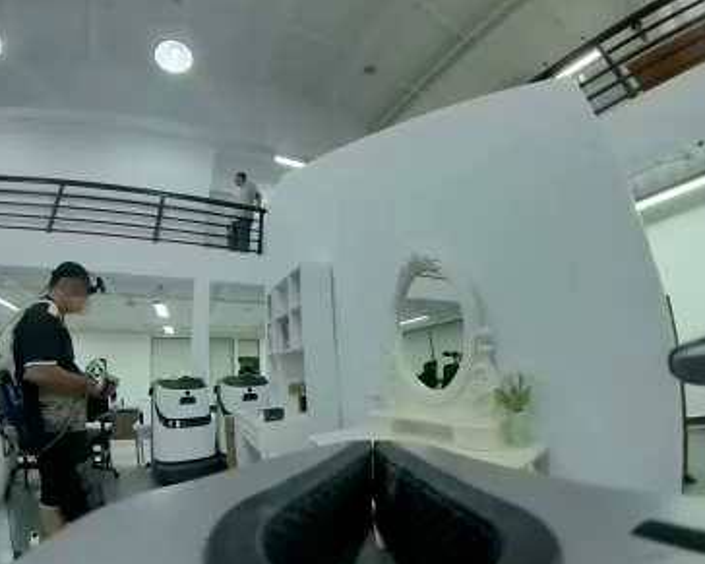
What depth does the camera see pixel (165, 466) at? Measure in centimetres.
Around 224.9 cm.
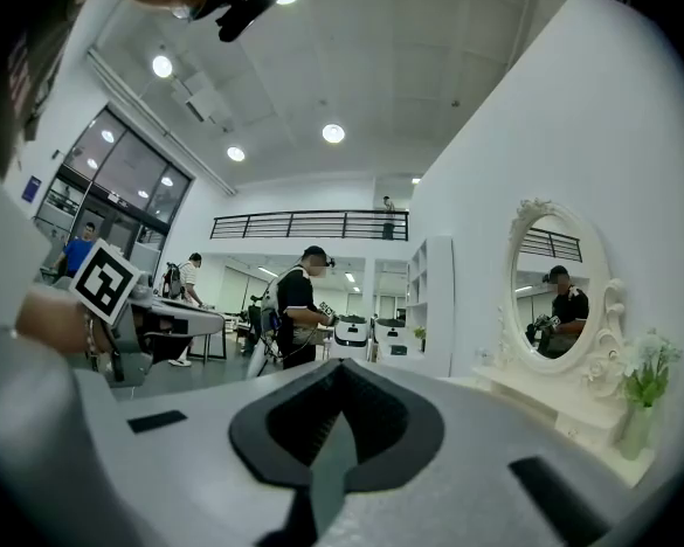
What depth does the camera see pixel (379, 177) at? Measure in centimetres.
Around 477.3 cm.
